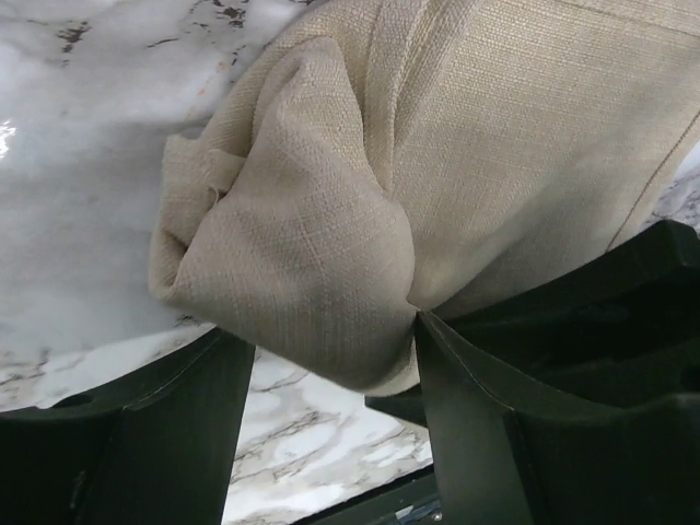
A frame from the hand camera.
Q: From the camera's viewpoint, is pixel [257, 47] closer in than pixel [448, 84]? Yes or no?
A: yes
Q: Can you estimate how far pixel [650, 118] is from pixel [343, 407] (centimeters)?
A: 19.4 centimeters
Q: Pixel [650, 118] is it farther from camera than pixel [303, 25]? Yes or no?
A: yes
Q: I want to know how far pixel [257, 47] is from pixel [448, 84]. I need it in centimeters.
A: 5.9 centimeters
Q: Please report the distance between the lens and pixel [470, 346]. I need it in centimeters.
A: 10.8 centimeters
